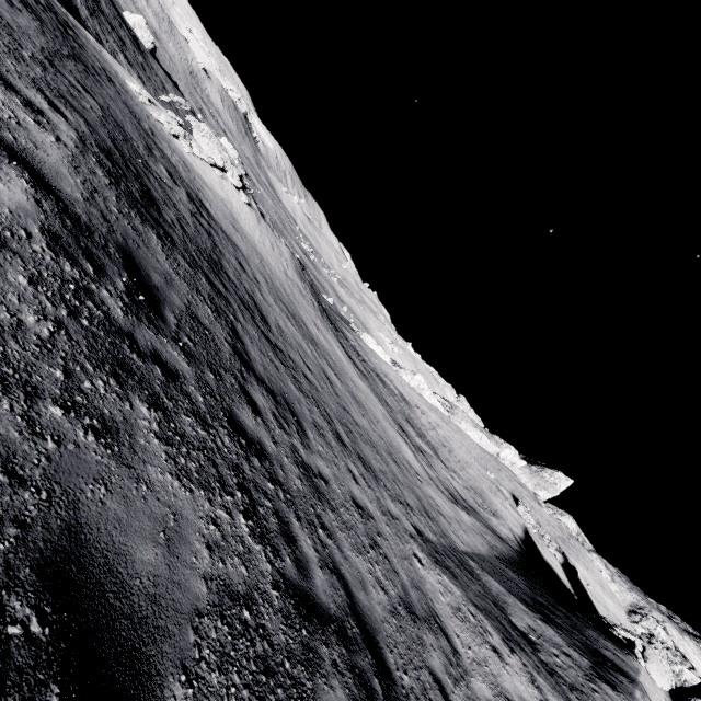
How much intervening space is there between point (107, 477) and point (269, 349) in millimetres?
6501

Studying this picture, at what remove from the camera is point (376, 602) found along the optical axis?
5.76 m

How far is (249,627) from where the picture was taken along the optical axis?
2.94 metres

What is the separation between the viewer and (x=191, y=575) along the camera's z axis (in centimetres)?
270

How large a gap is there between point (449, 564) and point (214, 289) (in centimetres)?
1061

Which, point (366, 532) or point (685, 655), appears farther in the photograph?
point (685, 655)

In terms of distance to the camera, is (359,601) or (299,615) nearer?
(299,615)

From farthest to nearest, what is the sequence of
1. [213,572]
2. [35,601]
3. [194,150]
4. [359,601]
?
[194,150], [359,601], [213,572], [35,601]

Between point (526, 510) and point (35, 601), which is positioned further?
point (526, 510)

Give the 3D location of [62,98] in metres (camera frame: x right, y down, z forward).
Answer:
(-5.33, -4.68, 6.49)

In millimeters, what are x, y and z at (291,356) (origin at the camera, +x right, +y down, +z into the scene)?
(-1782, 183, 10656)

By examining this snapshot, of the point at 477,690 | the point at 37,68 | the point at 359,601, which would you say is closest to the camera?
the point at 359,601

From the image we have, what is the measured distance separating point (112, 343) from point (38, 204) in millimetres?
1717

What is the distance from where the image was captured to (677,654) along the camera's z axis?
3031cm

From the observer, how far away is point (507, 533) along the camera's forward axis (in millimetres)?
25375

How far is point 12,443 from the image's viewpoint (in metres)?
2.07

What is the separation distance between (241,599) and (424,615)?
19.8 ft

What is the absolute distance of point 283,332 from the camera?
11.5 m

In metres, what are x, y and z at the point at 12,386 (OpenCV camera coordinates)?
(-2.18, 0.23, 2.27)

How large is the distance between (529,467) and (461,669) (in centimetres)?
4900

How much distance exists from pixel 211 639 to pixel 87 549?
115 cm

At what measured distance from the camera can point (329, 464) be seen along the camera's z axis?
7.78 metres

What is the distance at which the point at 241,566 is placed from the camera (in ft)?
10.8
